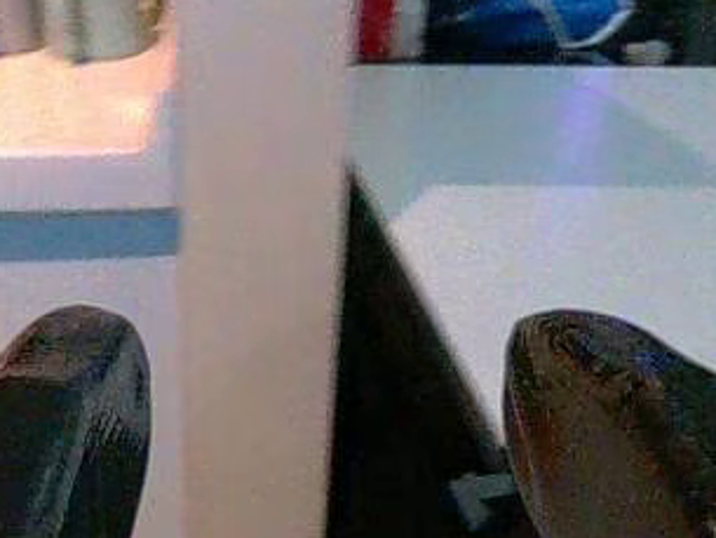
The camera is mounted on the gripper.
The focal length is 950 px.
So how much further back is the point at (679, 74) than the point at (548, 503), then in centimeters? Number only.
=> 95.7
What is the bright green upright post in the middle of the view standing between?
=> The post between the two gripper fingers isn't bright green; it is a pale, off-white colour.
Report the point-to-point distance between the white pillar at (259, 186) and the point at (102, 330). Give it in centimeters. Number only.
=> 44.1
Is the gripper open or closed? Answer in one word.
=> Open
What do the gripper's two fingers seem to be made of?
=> Dark plastic or rubber
